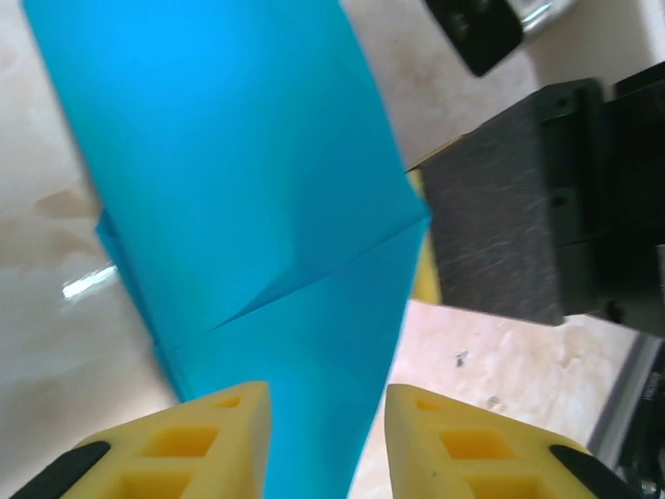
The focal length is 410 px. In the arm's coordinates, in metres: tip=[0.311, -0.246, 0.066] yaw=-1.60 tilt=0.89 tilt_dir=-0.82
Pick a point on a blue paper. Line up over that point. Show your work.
Blue paper: at (264, 220)
Where the gripper would land: (227, 374)
Error right in the image ≈ 0.011 m
Error up in the image ≈ 0.051 m
Image right, in the arm's axes = (cos(yaw), sin(yaw)) = (cos(-1.60), sin(-1.60)) = (-0.029, -1.000)
Image up, in the arm's axes = (-sin(yaw), cos(yaw)) = (1.000, -0.029)
Move = error right × image right + error up × image up = 0.011 × (-0.029, -1.000) + 0.051 × (1.000, -0.029) = (0.051, -0.012) m
Goal = tip + move = (0.311, -0.246) + (0.051, -0.012) = (0.362, -0.258) m
Distance to move = √(0.051² + (-0.012)²) = 0.052 m
Already lined up (within 0.02 m)? 0.052 ≥ 0.02, so no
